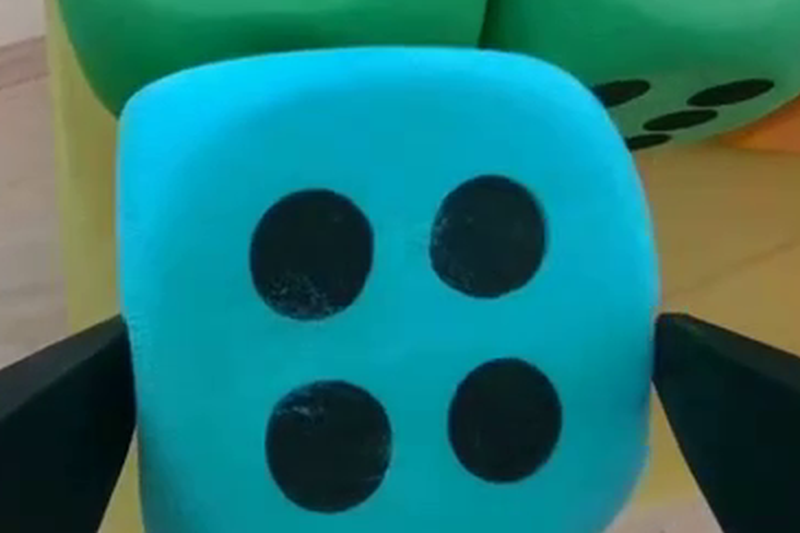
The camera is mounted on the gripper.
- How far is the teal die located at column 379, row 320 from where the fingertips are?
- Something like 1.6 centimetres.
